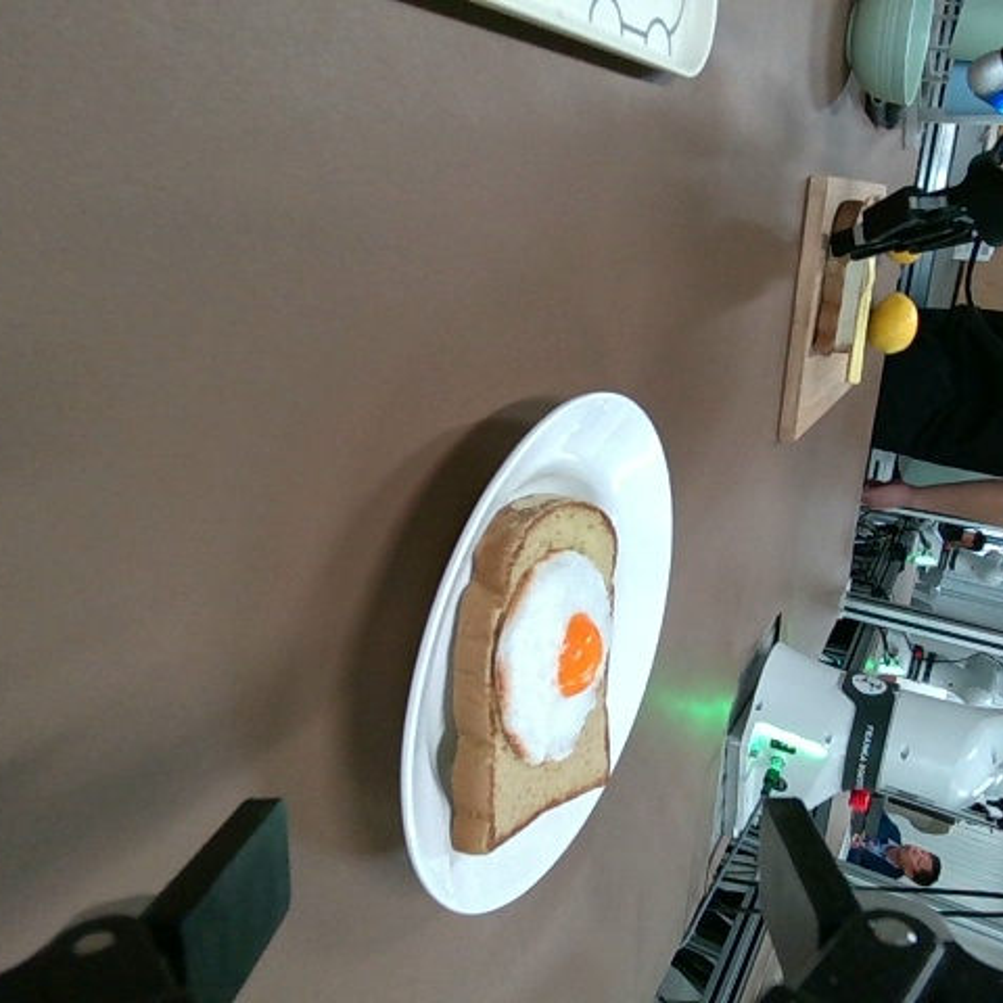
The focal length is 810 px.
Prompt: Across the image, toward the plate @ <596, 450>, which way does the wooden cutting board @ <818, 377> need to go? Left or right?
Response: Left

Prompt: Can you tell me if the wooden cutting board @ <818, 377> is right or left of the egg in this shot?
Response: Right

Prompt: To reach where the plate @ <596, 450> sits, must the wooden cutting board @ <818, 377> move closer to the camera or farther from the camera?
Response: Closer

Prompt: Seen from the camera, does the wooden cutting board @ <818, 377> have to move closer or farther to get over to the egg?
Response: Closer

Prompt: Which direction on screen, down or up, brings the egg to the wooden cutting board @ <818, 377>?
Response: Up

